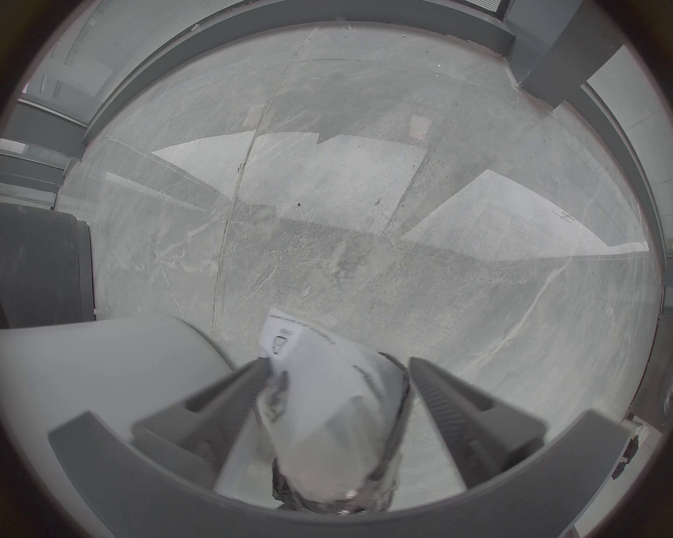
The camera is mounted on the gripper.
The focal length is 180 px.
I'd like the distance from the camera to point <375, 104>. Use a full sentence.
Point <375, 104> lies at roughly 11.0 centimetres from the camera.
